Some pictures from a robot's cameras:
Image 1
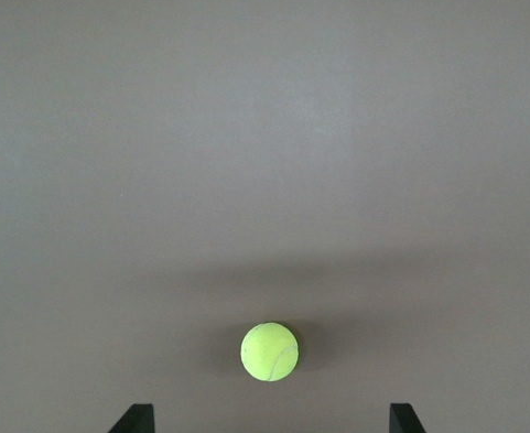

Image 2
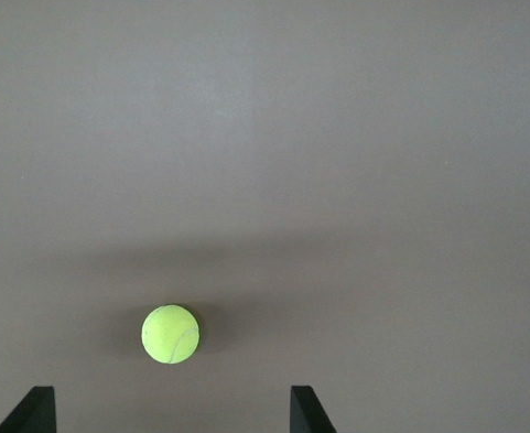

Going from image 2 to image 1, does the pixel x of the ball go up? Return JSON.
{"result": "yes"}
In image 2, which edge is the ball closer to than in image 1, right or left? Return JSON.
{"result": "left"}
